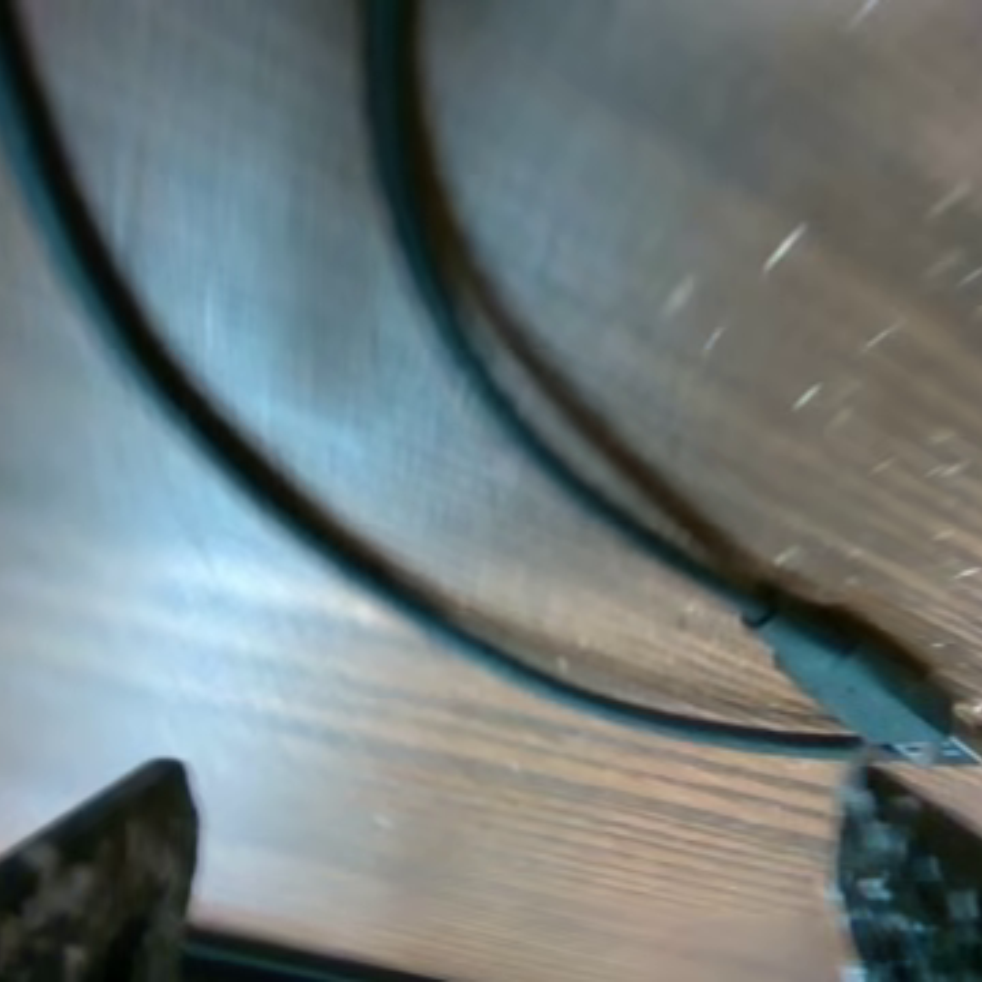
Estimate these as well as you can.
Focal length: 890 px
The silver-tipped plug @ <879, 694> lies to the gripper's right.
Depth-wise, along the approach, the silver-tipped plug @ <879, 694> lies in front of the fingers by 3.8 centimetres.
